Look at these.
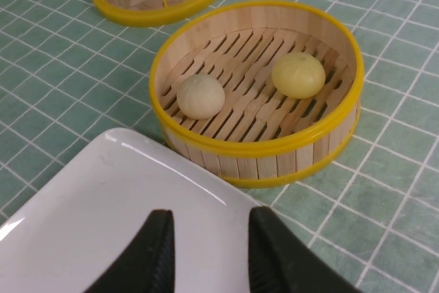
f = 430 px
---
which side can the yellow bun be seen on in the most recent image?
right
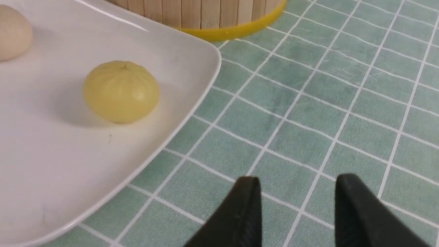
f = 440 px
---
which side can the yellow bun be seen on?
left
